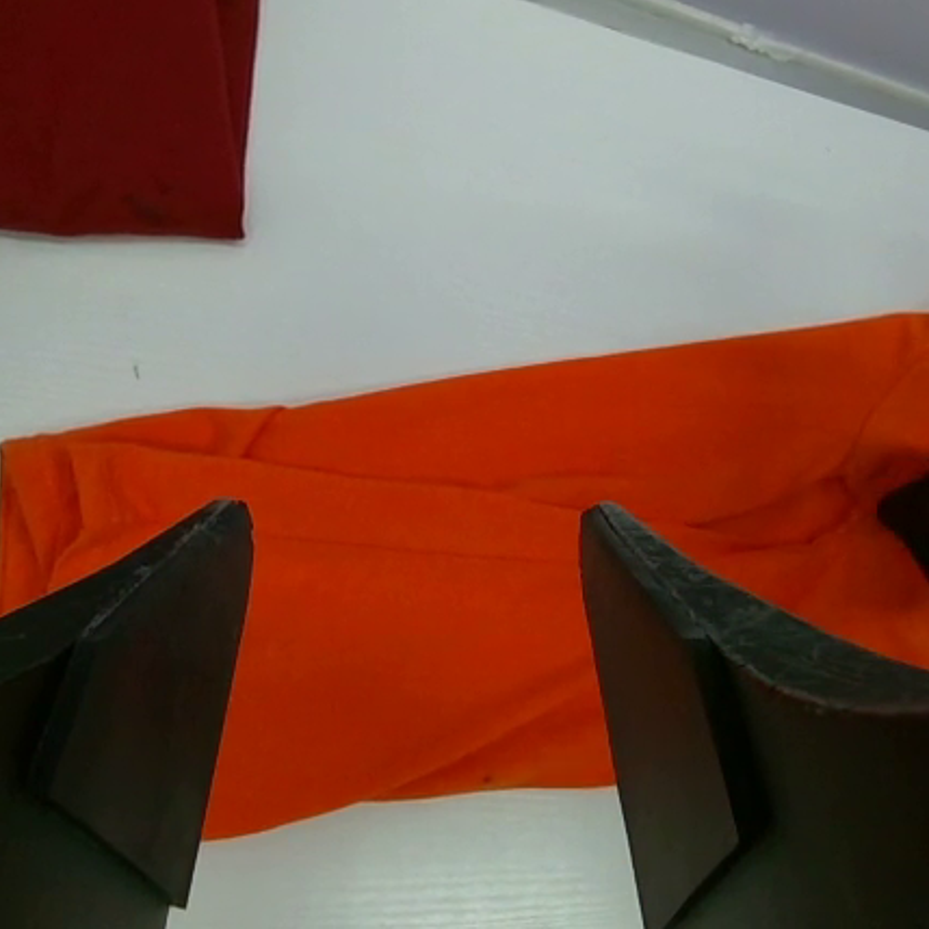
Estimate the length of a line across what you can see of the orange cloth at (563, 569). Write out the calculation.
Real size ≈ 19.1 cm
Endpoints: (535, 367), (593, 785)
Size in the image = √((593 - 535)² + (785 - 367)²) = 422 px
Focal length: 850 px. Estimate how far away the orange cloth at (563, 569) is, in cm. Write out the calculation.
Distance = focal length × real size / size in the image = 850 × 19.1 / 422 = 38.5 cm
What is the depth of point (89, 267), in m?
0.36
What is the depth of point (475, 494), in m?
0.38
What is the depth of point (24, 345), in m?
0.34
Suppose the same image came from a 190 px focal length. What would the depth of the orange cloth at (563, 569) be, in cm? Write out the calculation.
Distance = focal length × real size / size in the image = 190 × 19.1 / 422 = 8.6 cm
